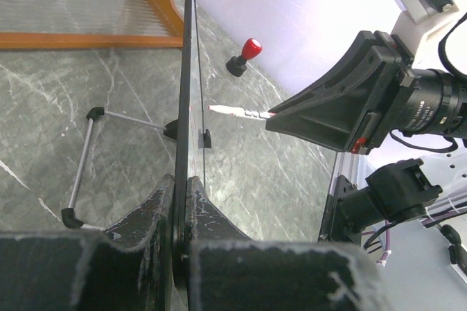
The remaining forward travel before the fingers are even with the white marker located at (238,111) is 5.8 inches.
In this image, the white marker located at (238,111) sits on the gripper's right.
